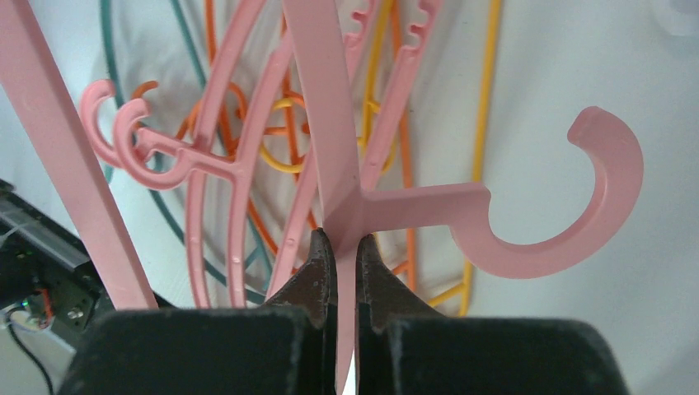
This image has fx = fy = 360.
**Question:** What's the camera depth reading for the hook at pixel column 606, row 177?
**Answer:** 142 millimeters

**Question:** Is the spot at pixel column 262, row 260 less than 500 millimeters out from the lens? Answer yes or no.
**Answer:** yes

**Question:** Depth check: which is nearer the camera, the spot at pixel column 386, row 151 or the spot at pixel column 67, row 323?
**Answer:** the spot at pixel column 386, row 151

**Question:** is the spot at pixel column 598, row 327 more distant from the lens than the spot at pixel column 588, row 39
Answer yes or no.
**Answer:** yes

**Question:** Tell me the distance between the camera and the spot at pixel column 440, row 160.
**Answer:** 290 millimeters

